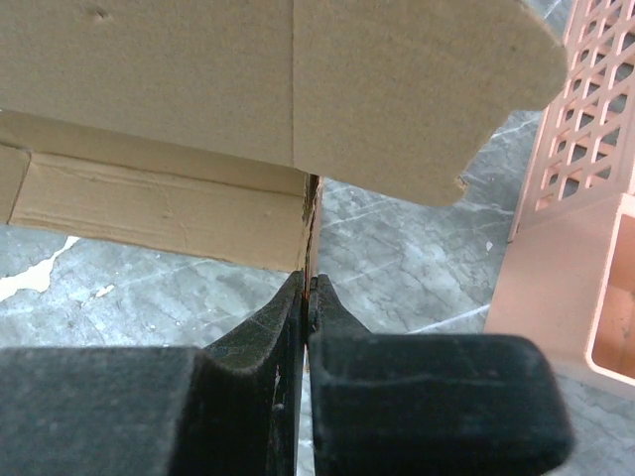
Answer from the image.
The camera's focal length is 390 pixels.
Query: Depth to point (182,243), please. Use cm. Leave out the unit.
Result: 22.7
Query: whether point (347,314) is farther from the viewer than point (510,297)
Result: Nope.
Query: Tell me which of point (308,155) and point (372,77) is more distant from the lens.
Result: point (308,155)
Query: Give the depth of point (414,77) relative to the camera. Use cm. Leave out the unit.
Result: 7.1
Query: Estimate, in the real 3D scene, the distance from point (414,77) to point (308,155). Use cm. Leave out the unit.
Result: 3.6
